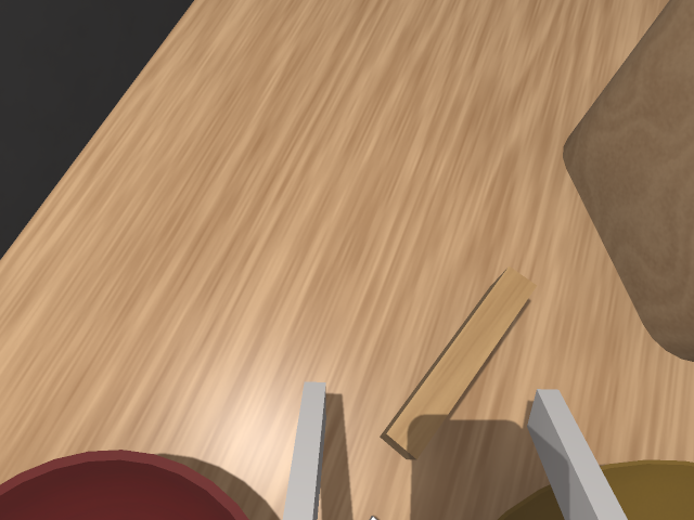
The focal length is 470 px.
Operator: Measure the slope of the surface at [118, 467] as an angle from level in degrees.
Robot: 64
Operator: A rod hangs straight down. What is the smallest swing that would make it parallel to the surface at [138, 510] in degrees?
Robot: 48
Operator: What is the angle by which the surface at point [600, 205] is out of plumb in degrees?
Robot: 0
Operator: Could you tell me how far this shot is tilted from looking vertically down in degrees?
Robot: 23
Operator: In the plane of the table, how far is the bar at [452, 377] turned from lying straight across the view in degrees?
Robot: 51
